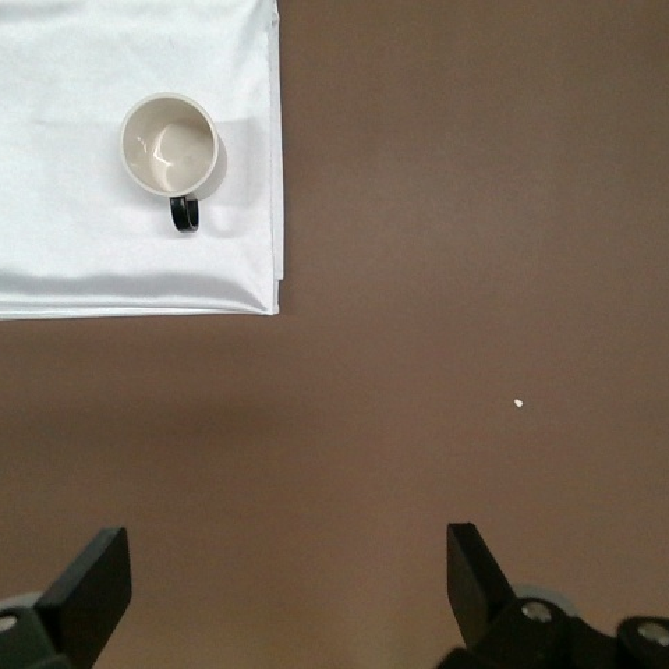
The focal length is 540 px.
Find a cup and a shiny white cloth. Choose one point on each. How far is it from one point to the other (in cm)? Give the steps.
Cup: pixel (172, 145), depth ≈ 58.8 cm
Shiny white cloth: pixel (13, 215), depth ≈ 59.1 cm
Gap in the image plane ≈ 19.2 cm
Depth gap = 59.1 - 58.8 = 0.3 cm
Straight-line distance = sqrt(gap in the image plane^2 + depth gap^2) = sqrt(19.2^2 + 0.3^2) = 19.2 cm
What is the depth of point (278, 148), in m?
0.588
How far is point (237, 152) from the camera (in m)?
0.587
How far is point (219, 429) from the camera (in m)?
0.630
